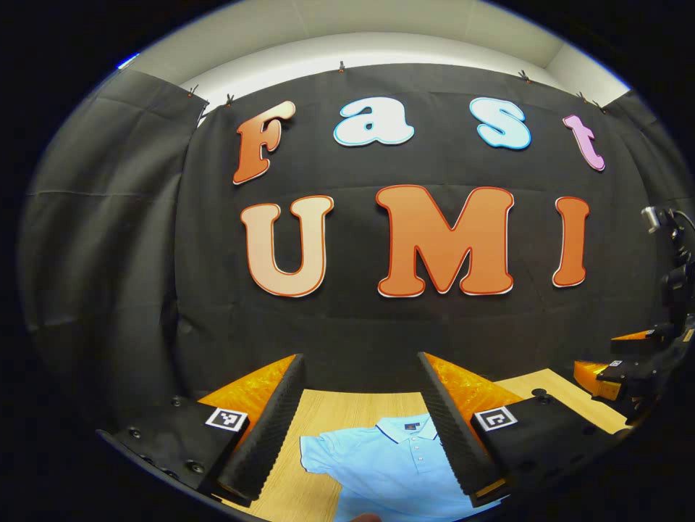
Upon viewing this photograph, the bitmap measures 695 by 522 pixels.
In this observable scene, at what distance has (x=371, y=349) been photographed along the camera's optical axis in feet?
1.975

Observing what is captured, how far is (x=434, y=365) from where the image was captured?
0.121m

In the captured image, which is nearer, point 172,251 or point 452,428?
point 452,428

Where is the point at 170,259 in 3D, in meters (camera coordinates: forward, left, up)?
(0.642, 0.624, 0.009)

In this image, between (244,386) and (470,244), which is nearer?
(244,386)

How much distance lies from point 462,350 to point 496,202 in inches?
18.84

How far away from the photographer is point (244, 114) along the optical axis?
2.296ft

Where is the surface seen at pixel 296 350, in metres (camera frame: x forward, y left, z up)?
(0.655, 0.161, -0.311)

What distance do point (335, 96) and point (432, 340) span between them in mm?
941

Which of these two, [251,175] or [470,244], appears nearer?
[470,244]

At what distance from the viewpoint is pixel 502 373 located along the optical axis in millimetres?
529

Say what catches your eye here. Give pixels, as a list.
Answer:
- shirt [383,465]

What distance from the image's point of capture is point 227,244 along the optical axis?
70.2cm

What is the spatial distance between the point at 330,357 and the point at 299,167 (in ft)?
2.120

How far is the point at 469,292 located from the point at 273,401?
57.4 cm

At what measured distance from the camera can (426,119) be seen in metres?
0.552

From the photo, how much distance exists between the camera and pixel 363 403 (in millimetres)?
572

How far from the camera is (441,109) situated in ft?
1.764
